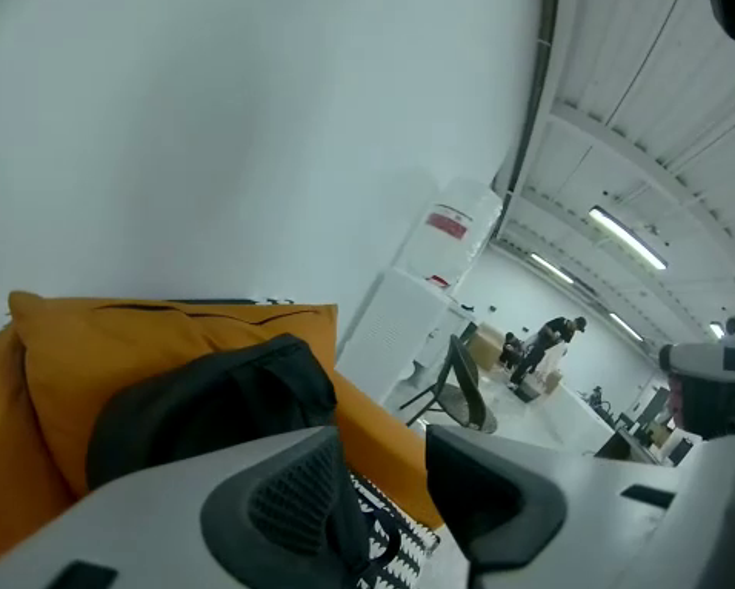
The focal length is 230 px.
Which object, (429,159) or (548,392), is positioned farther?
(548,392)

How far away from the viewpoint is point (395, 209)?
0.885m

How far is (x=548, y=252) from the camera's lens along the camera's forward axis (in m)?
4.672

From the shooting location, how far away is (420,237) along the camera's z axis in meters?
1.019

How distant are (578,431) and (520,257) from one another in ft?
14.186

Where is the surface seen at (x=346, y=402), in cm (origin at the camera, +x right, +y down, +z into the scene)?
(-5.8, 28.4, 57.6)

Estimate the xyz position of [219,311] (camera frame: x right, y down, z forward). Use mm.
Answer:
(-248, 25, 356)

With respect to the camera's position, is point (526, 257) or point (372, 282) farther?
point (526, 257)

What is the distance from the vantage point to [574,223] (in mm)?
3032

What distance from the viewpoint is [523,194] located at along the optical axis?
11.152 feet

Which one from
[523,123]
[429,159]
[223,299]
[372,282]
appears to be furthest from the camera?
[523,123]

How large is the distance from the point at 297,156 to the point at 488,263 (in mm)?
6278

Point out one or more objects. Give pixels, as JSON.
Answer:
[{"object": "backpack", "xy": [206, 395]}]

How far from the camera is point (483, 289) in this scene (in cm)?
572.5

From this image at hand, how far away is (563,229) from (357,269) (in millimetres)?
4850

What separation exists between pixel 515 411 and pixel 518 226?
427.6 cm

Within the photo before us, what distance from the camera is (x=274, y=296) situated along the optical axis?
0.596 metres

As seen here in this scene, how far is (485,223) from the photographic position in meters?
0.925
